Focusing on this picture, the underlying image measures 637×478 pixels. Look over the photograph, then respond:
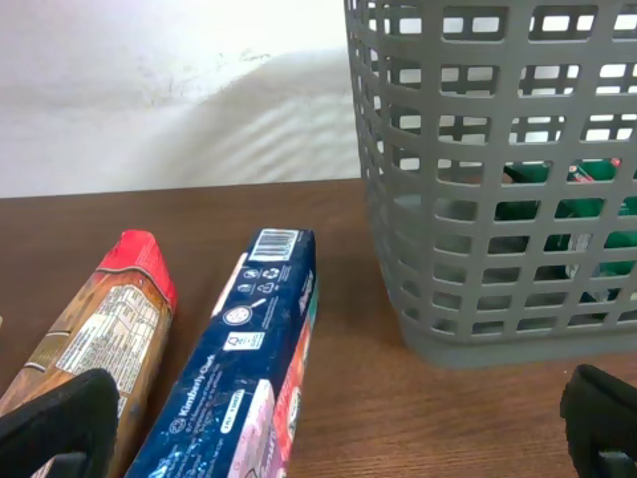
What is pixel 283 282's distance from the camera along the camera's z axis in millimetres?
304

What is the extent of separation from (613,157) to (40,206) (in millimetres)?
652

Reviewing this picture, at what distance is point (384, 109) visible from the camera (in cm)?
21.3

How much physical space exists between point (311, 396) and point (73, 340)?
6.23 inches

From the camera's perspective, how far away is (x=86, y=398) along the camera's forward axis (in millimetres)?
80

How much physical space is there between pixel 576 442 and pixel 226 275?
1.252 ft

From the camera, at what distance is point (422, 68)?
0.184m

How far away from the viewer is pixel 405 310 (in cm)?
31.3

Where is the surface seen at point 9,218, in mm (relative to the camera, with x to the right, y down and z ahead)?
(-390, -26, 575)

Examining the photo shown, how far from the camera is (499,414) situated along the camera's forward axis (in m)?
0.280

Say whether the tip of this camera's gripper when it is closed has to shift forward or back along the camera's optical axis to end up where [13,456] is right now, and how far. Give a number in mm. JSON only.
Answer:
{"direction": "back", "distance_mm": 30}

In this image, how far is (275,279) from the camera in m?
0.306

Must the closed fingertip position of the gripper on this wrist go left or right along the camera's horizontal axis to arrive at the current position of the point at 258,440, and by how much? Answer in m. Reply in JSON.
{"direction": "left", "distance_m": 0.036}

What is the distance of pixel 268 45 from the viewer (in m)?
0.527

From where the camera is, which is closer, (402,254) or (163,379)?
(402,254)

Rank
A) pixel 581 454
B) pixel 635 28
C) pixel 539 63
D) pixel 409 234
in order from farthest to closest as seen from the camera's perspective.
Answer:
pixel 635 28
pixel 409 234
pixel 539 63
pixel 581 454

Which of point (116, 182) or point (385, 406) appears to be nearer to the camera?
point (385, 406)

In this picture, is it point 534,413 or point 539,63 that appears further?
point 534,413

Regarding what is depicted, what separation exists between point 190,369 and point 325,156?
417mm

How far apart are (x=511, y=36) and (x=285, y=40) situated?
0.407 metres

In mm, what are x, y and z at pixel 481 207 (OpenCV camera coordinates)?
(85, -16, 218)

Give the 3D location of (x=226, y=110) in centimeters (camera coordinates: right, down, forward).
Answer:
(-11.8, -16.6, 56.9)

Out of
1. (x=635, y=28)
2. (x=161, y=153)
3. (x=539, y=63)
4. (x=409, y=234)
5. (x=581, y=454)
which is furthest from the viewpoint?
(x=161, y=153)

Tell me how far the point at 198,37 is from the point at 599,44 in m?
0.464

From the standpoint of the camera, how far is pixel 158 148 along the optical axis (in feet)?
1.949

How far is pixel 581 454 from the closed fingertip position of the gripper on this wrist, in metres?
0.050

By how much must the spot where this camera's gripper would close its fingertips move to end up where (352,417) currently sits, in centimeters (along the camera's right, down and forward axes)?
(1.6, 8.6, 19.4)
